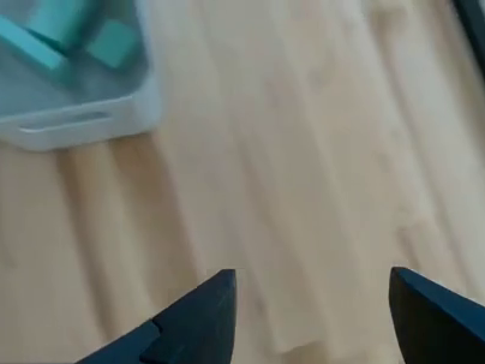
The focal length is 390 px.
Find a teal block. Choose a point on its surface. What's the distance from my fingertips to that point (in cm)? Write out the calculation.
Where the fingertips would meet: pixel (319, 282), depth ≈ 10.9 cm
Teal block: pixel (114, 43), depth ≈ 32.6 cm
Ahead = object depth − fingertip depth = 32.6 − 10.9 = 21.7 cm
Right of the fingertips ≈ -15.1 cm
Down from the fingertips ≈ -16.4 cm
Total distance = √(ahead² + right² + down²) = √(21.7² + (-15.1)² + (-16.4)²) = 31.1 cm
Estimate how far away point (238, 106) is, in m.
0.35
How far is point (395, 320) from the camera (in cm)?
10.1
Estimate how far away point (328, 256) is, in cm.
34.6
